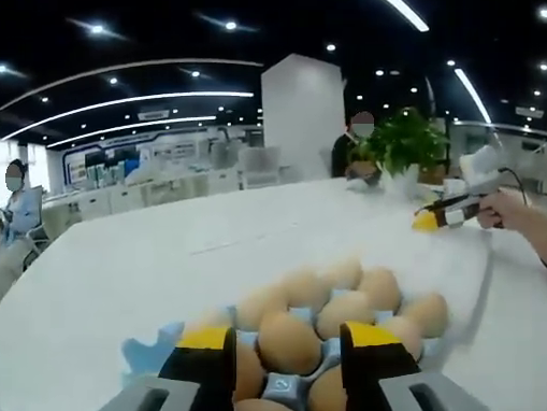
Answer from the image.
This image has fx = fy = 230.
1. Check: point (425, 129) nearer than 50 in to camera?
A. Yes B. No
A
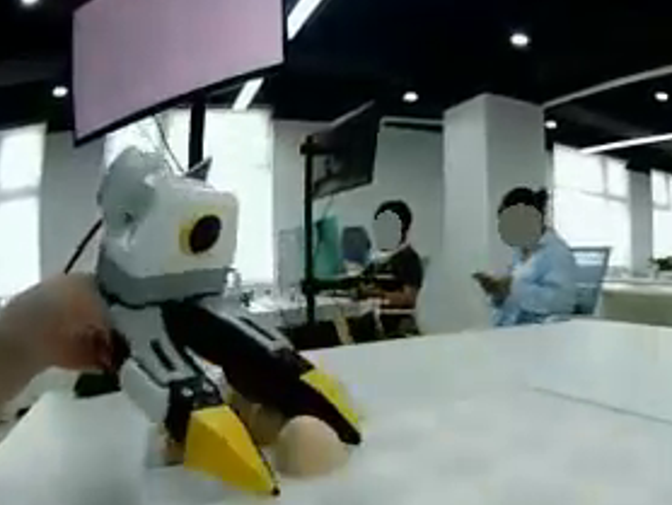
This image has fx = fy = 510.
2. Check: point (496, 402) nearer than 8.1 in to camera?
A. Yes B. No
B
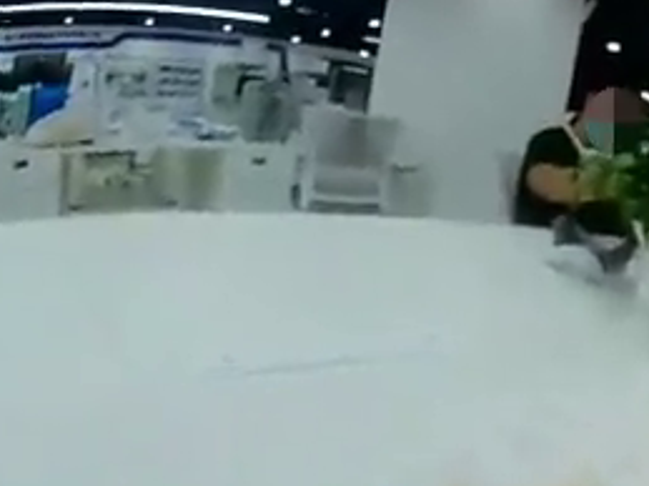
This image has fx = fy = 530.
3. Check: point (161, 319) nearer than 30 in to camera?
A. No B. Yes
B
